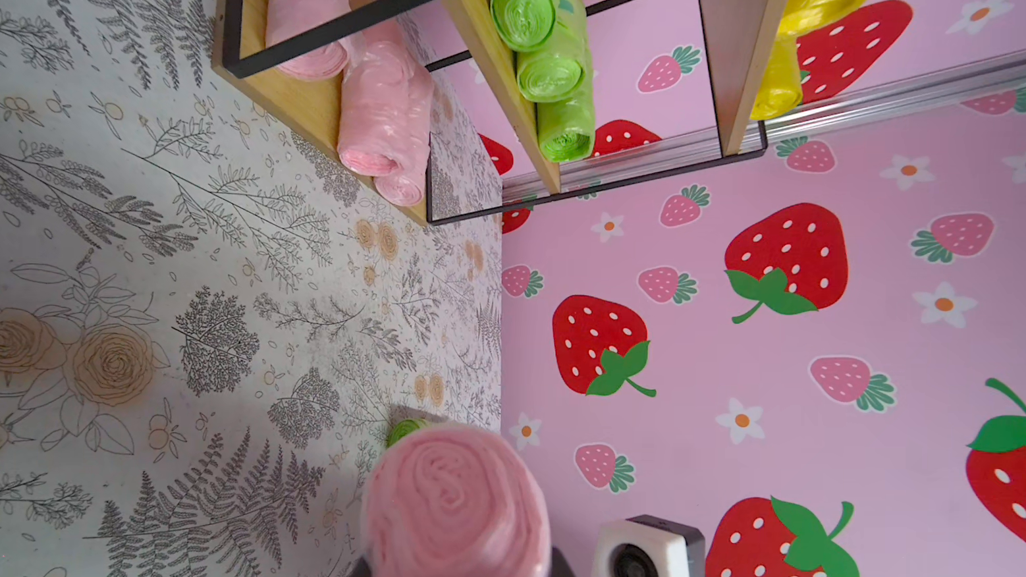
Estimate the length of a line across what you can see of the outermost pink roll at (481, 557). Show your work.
Physical span: about 3.3 cm
Endpoints: (367, 557), (550, 557)
Span in the image = 550 - 367 = 183 px
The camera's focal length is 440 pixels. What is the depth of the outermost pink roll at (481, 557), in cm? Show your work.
Distance from the camera = focal length * physical span / span in the image = 440 * 3.3 / 183 = 7.9 cm
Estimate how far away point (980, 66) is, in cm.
65.4
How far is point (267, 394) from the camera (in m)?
0.30
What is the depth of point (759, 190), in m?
0.74
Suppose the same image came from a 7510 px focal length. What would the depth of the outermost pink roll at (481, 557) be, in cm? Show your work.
Distance from the camera = focal length * physical span / span in the image = 7510 * 3.3 / 183 = 135.4 cm
